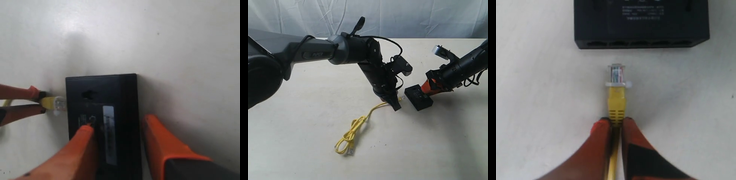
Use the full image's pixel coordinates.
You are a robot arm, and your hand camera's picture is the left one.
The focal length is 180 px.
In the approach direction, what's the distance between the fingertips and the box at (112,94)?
The box at (112,94): 1.4 centimetres.

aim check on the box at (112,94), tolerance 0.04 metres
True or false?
True.

